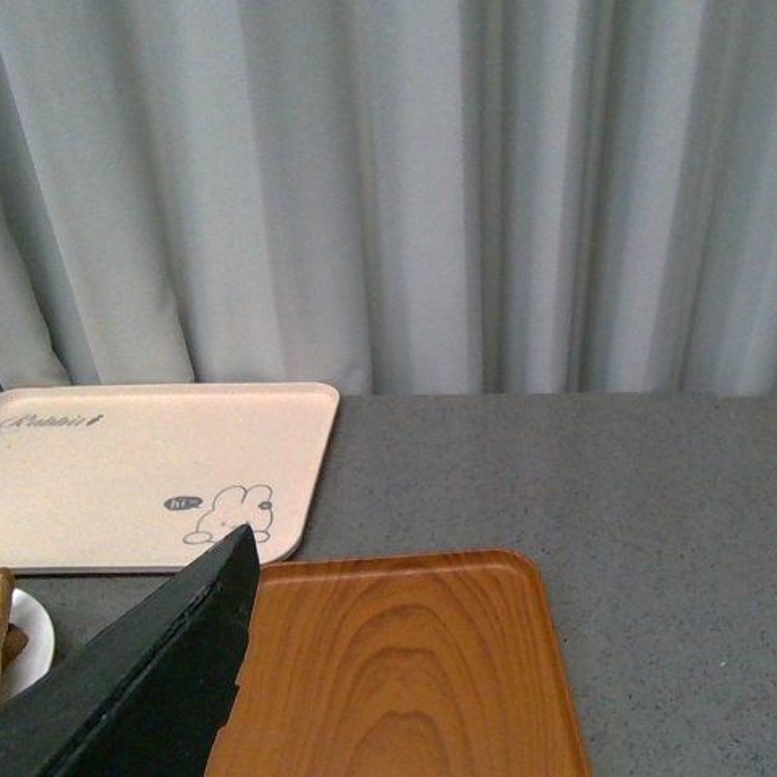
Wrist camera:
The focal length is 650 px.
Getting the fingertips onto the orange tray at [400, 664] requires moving 1.7 inches left, 10.9 inches down and 7.4 inches forward.
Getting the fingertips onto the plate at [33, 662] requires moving 10.4 inches left, 10.3 inches down and 6.9 inches forward.
